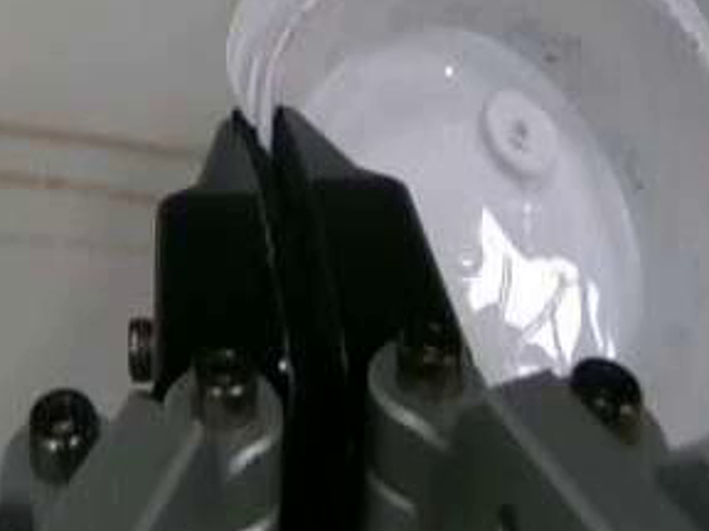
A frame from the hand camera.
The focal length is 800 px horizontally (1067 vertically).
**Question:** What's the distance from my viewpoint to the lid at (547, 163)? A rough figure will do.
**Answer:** 17 centimeters

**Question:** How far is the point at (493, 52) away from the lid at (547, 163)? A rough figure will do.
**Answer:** 2 centimeters

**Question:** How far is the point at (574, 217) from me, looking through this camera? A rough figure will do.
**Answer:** 17 centimeters

